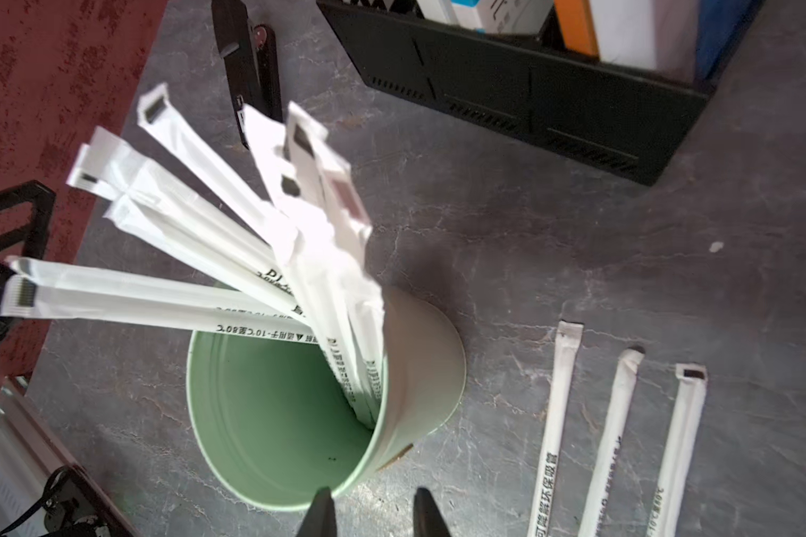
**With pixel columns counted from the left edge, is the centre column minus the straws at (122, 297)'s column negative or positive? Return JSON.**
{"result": "positive"}

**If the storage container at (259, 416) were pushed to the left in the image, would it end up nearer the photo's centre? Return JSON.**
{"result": "no"}

